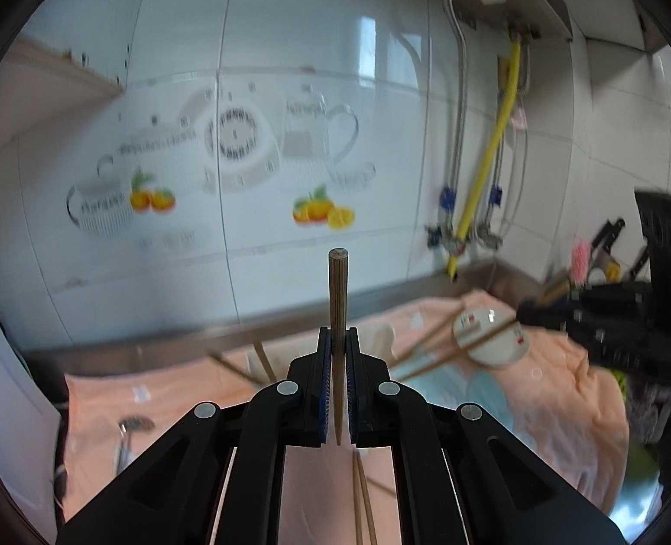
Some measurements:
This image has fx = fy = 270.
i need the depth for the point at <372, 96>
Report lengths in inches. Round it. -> 13
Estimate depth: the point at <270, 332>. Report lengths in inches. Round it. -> 16
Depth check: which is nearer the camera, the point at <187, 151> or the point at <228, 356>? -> point at <187, 151>
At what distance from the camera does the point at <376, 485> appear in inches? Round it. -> 11
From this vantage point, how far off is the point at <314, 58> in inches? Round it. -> 11
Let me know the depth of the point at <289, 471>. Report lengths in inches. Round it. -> 11
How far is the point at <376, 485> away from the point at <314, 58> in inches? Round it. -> 23
